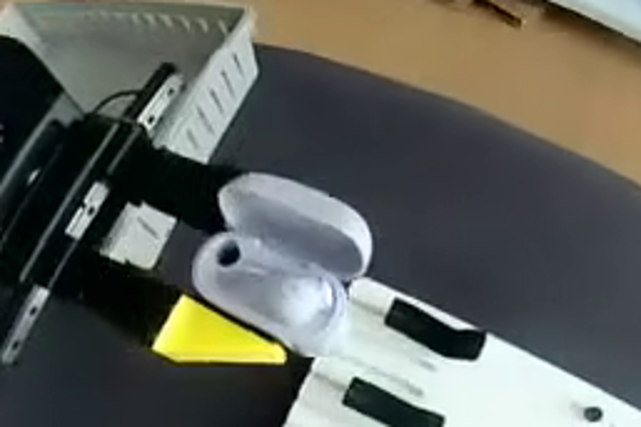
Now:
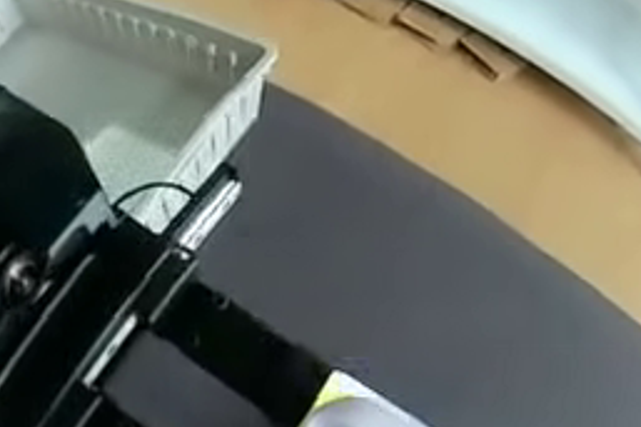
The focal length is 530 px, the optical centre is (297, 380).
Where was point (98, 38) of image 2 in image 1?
[109, 41]
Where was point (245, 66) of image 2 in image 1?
[230, 28]
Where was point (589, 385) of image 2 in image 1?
[616, 262]
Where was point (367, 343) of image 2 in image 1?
[384, 248]
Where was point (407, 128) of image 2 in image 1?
[443, 86]
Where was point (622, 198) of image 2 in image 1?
out of view
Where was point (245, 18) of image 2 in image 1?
[268, 12]
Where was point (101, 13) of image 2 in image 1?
[105, 18]
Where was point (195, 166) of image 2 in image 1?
[201, 120]
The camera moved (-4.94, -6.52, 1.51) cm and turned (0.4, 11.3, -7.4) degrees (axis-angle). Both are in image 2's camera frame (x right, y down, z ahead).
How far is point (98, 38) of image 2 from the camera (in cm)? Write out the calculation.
Same point in image 1: (109, 41)
Lens distortion: too large to triangulate
Depth ≈ 39.8 cm
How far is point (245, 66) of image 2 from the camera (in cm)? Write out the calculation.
Same point in image 1: (230, 28)
Lens distortion: too large to triangulate
Depth ≈ 35.2 cm
